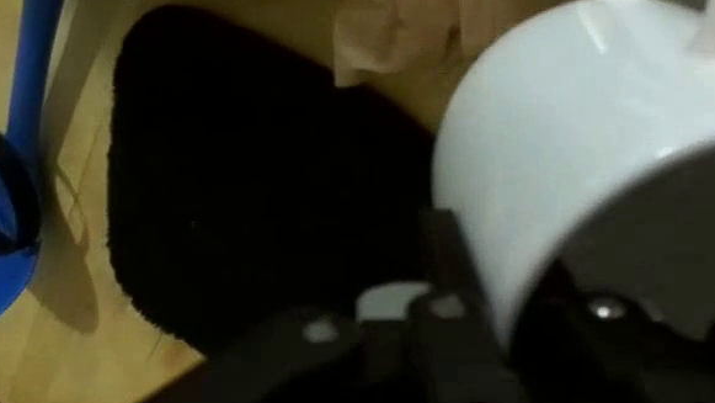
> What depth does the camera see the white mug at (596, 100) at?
14.9 cm.
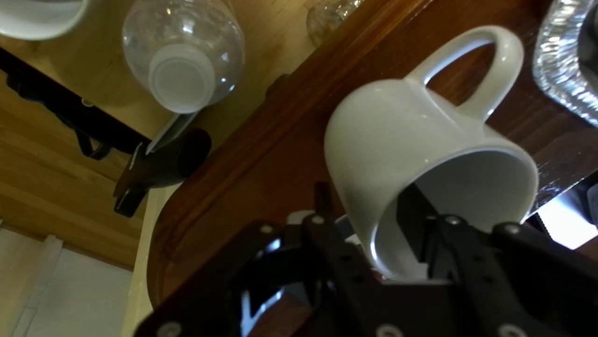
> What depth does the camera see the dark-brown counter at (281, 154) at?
23.4 cm.
